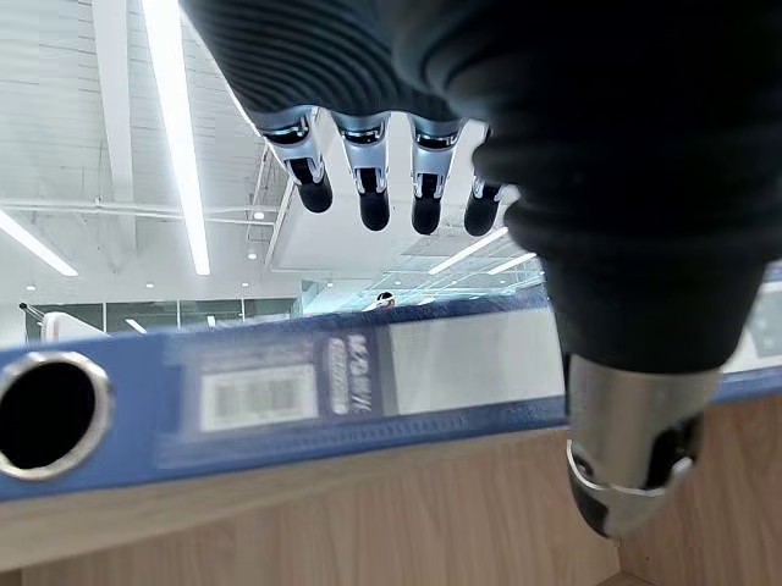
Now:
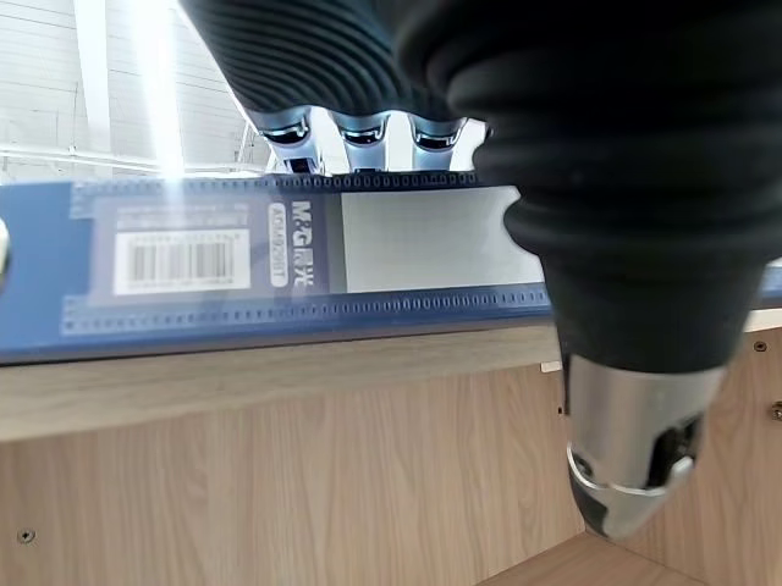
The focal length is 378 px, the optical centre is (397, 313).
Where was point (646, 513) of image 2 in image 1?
on the gripper
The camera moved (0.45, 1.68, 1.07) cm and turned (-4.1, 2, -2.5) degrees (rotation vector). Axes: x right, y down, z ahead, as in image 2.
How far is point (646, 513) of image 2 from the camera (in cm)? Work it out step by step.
In image 1: it moves with the camera, so can't triangulate
Depth ≈ 7.1 cm
